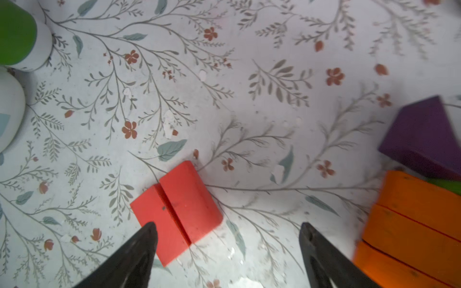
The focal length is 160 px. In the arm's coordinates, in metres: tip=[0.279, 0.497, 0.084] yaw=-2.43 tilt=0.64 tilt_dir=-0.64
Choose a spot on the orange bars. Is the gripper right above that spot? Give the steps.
Orange bars: pixel (411, 224)
Going straight down, the gripper lands at: (239, 210)
Offset right in the picture ≈ 0.129 m
Offset up in the picture ≈ -0.002 m
Picture right, in the arm's axes = (cos(yaw), sin(yaw)) = (cos(-2.43), sin(-2.43)) = (-0.757, -0.653)
Picture up, in the arm's axes = (-sin(yaw), cos(yaw)) = (0.653, -0.757)
Move = offset right * picture right + offset up * picture up = 0.129 * (-0.757, -0.653) + (-0.002) * (0.653, -0.757) = (-0.099, -0.083) m
New position = tip + move = (0.279, 0.497) + (-0.099, -0.083) = (0.180, 0.414) m
Distance to move = sqrt((-0.099)^2 + (-0.083)^2) = 0.129 m
Lined up (within 0.02 m)? 0.129 >= 0.02, so no
